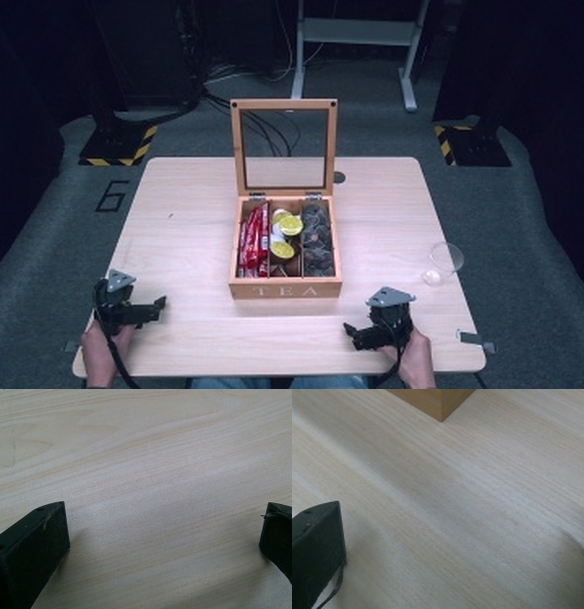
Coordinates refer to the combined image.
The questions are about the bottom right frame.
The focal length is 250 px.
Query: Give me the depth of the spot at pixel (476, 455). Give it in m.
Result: 0.116 metres.
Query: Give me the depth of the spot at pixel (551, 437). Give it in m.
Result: 0.120 metres.
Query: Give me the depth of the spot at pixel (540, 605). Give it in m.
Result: 0.088 metres.
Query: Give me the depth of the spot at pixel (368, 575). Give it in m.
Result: 0.094 metres.
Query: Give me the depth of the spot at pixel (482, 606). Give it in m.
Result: 0.089 metres.
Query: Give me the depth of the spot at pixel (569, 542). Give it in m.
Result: 0.098 metres.
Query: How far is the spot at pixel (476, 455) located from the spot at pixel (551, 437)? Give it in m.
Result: 0.038 metres.
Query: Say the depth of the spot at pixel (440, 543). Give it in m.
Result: 0.099 metres.
